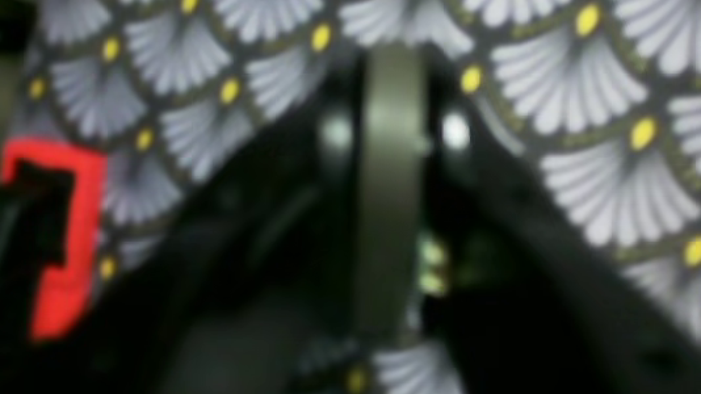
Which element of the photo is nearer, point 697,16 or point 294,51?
point 697,16

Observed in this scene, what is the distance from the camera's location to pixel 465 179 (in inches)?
3.59

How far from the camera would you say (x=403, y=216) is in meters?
0.100

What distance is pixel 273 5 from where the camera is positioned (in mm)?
178

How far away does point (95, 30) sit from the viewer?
0.198 metres

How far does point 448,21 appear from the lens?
163mm

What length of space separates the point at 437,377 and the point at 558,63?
0.079 m

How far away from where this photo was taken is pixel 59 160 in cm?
20.0

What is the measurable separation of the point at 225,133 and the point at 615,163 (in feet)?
0.320

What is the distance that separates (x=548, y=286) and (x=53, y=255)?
0.164 meters

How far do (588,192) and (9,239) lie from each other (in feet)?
0.468

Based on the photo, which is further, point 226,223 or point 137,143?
point 137,143

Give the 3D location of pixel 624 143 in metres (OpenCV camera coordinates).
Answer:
(0.059, -0.012, 0.151)

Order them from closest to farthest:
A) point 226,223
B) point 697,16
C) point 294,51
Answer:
point 226,223 → point 697,16 → point 294,51

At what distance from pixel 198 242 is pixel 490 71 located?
0.100 metres

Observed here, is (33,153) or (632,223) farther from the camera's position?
(33,153)

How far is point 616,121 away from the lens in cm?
15.1

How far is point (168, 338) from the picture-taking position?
0.219 feet

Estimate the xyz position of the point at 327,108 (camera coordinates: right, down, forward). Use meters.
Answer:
(-0.003, -0.013, 0.101)

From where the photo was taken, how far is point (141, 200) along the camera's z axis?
200 mm

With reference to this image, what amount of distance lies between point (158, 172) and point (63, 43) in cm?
4.7

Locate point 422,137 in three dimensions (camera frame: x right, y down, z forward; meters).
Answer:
(0.010, -0.008, 0.098)

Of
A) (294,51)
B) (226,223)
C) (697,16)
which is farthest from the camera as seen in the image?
(294,51)
